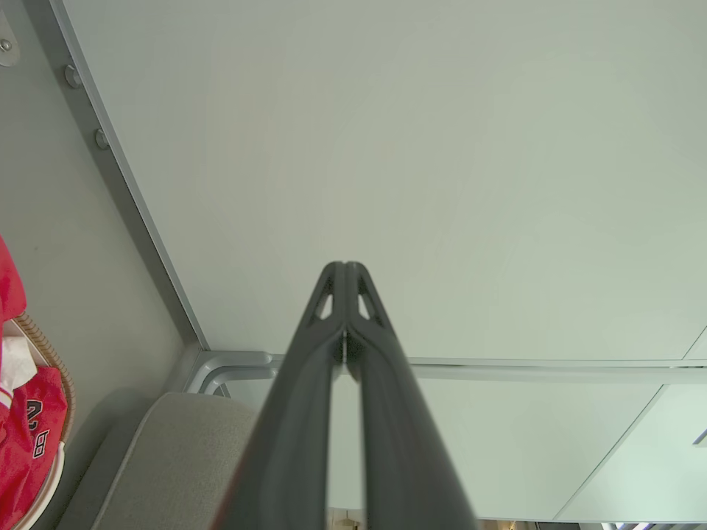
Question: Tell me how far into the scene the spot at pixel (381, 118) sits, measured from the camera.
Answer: 525 mm

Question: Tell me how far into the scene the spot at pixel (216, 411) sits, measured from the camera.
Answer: 619 mm

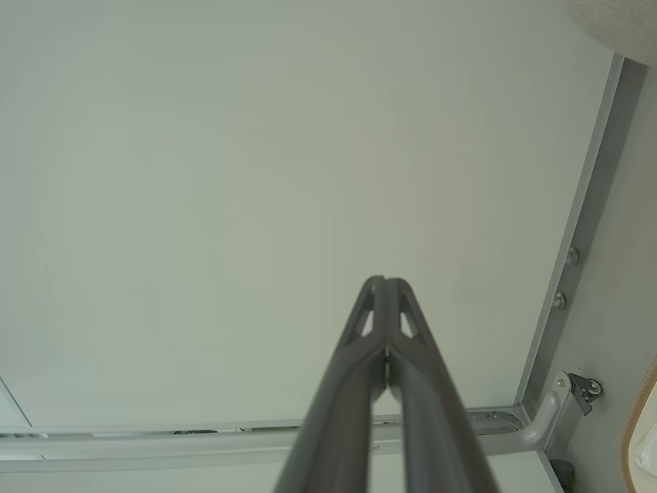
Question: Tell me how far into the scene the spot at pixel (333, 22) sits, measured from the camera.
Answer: 533 mm

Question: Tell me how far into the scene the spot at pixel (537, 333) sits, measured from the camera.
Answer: 765 mm

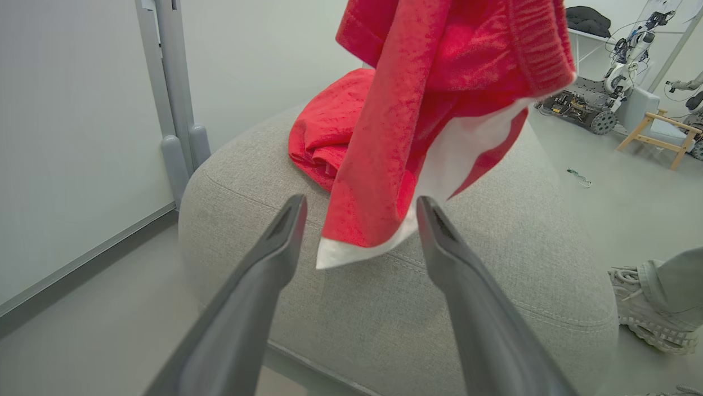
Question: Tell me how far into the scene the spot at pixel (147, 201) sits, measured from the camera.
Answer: 561 mm

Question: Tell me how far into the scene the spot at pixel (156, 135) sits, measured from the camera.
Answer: 524 mm

